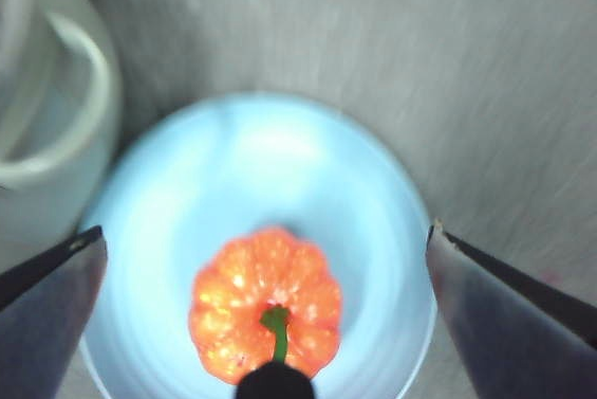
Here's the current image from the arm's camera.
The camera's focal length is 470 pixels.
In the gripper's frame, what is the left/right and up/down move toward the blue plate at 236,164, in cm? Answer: left: 2.0, down: 4.9
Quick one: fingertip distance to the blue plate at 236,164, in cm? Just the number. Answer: 17.5
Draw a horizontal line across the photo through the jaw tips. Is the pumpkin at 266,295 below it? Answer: yes
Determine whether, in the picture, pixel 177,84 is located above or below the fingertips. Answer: above
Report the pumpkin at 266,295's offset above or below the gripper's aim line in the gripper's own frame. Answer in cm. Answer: down: 7.5
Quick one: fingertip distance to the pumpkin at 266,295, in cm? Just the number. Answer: 10.3
